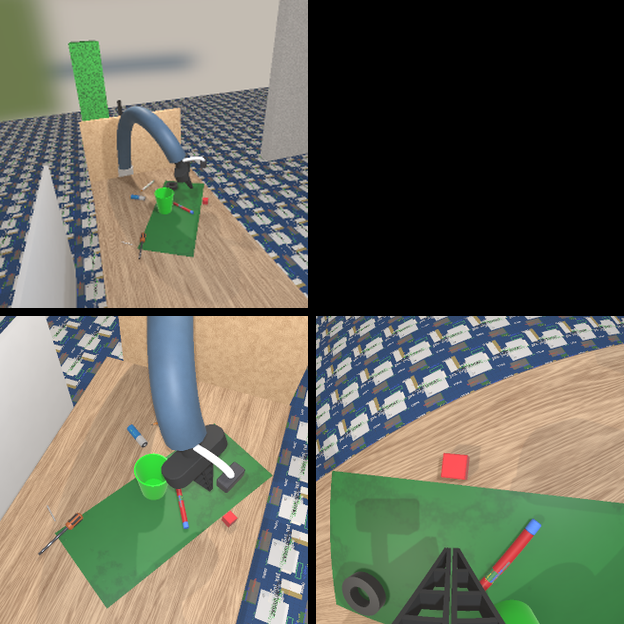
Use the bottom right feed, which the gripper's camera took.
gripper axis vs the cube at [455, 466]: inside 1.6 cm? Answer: No
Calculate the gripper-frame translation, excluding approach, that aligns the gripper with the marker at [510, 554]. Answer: Right 5.9 cm; down 4.7 cm
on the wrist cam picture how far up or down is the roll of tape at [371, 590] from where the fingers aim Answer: Down 11.0 cm
